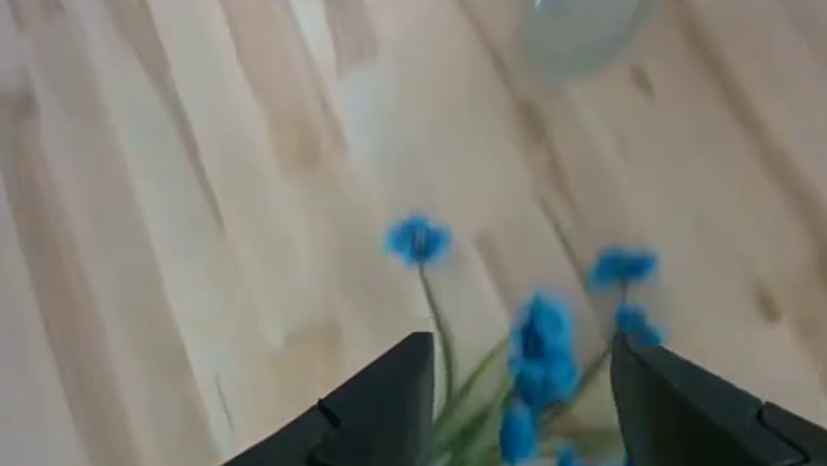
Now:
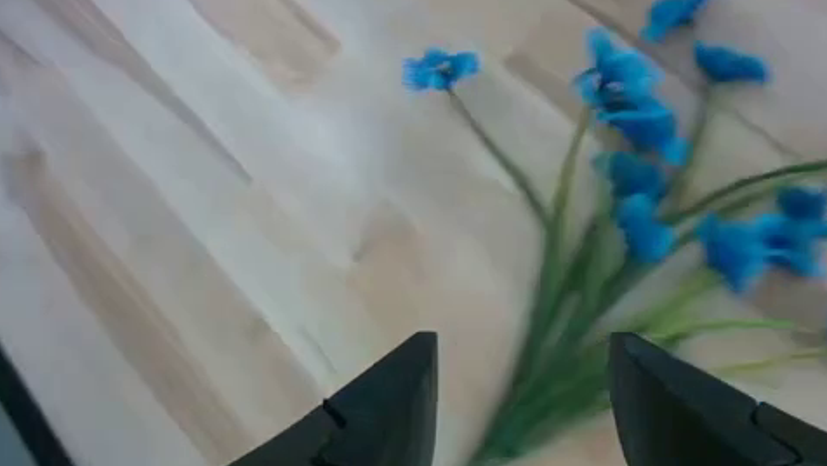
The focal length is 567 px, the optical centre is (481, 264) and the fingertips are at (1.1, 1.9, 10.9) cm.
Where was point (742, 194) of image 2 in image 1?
[602, 440]
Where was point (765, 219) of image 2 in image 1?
out of view
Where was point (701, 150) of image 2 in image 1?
[589, 387]
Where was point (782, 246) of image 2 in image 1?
out of view
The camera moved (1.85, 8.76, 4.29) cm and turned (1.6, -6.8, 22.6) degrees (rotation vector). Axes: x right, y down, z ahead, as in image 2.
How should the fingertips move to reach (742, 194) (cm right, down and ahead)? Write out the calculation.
Same point in image 1: (602, 440)
Lens distortion: small
Without the rotation = (602, 440) rotated by (-1.6, 6.8, -22.6) degrees = (740, 388)
Shift in y = 388 - 194 = 194 px
Pixels from centre = 388 - 264 = 124 px
Depth = (focal length * move down - pixels from centre * move ahead) / shift = (567 * 8.76 - 124 * 4.29) / 194 = (4966.92 - 531.96) / 194 = 4434.96 / 194 = 22.9 cm
Right of the camera = (x - centre x) * depth / focal length = (742 - 481) * 22.9 / 567 = 10.5 cm
Down from the camera = (y - centre y) * depth / focal length = (194 - 264) * 22.9 / 567 = -2.8 cm
Offset = (right, down, depth) - fingertips = (10.5, -2.8, 22.9) - (1.1, 1.9, 10.9) = (9.4, -4.7, 12.0) cm
Is that point where the fingertips would close? no
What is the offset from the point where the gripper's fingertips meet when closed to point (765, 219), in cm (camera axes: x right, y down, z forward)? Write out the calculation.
Same point in image 1: out of view, so can't triangulate
Estimated depth: about 21.8 cm
Right of the camera = (x - centre x) * depth / focal length = (765 - 481) * 21.8 / 567 = 10.9 cm
Down from the camera = (y - centre y) * depth / focal length = (219 - 264) * 21.8 / 567 = -1.7 cm
Offset = (right, down, depth) - fingertips = (10.9, -1.7, 21.8) - (1.1, 1.9, 10.9) = (9.8, -3.6, 10.9) cm
Is that point where the fingertips would close? no
